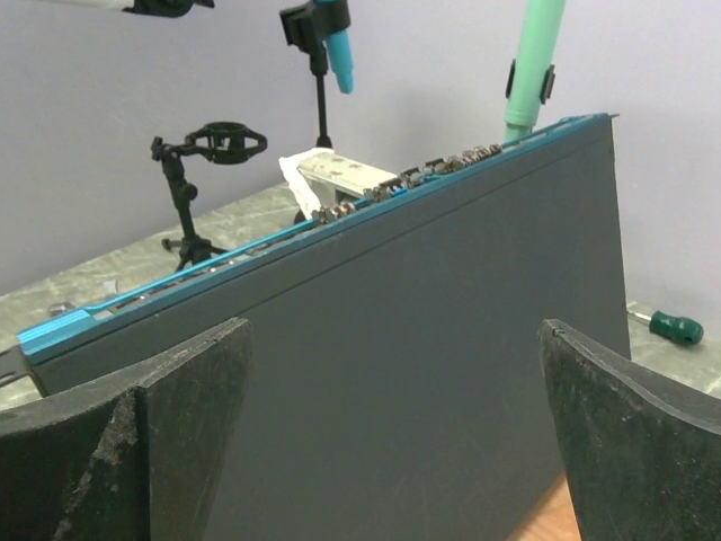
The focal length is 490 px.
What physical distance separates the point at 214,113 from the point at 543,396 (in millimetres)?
689

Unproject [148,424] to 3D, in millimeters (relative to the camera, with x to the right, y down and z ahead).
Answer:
(-40, 29, 98)

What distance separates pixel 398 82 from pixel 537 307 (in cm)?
55.8

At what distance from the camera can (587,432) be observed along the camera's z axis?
0.342 feet

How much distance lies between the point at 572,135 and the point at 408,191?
0.180 metres

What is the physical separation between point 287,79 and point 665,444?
36.67 inches

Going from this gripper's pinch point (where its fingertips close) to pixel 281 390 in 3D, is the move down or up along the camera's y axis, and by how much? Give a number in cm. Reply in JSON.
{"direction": "down", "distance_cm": 4.0}

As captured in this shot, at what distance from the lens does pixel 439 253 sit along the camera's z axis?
298mm

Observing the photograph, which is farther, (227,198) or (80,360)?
(227,198)

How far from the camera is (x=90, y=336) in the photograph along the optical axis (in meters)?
0.193

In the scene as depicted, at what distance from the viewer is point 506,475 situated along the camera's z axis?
0.369 metres

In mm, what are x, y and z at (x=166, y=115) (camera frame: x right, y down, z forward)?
(-293, -236, 774)

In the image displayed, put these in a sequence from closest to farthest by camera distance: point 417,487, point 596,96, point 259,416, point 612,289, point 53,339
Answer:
1. point 53,339
2. point 259,416
3. point 417,487
4. point 612,289
5. point 596,96

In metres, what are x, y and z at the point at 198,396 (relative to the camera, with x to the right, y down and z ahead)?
(-0.037, 0.029, 0.118)

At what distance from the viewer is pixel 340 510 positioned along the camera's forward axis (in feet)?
0.900

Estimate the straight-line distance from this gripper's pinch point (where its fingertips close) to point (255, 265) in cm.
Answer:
10.0

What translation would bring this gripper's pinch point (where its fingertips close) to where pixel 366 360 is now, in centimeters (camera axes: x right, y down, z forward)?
(-0.6, 3.2, 12.4)

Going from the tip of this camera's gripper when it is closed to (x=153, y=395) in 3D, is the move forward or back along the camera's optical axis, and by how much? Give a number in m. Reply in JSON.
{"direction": "back", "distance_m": 0.050}

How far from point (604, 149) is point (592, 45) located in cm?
24.5

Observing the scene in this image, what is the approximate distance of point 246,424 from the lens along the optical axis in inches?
9.20

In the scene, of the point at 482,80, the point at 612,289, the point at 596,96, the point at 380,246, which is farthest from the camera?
the point at 482,80

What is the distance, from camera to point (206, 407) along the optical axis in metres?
0.123

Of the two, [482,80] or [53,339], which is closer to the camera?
[53,339]

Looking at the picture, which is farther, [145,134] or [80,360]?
[145,134]

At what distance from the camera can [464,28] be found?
68.1 centimetres

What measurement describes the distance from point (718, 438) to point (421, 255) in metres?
0.234

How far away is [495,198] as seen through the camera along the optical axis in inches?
12.79
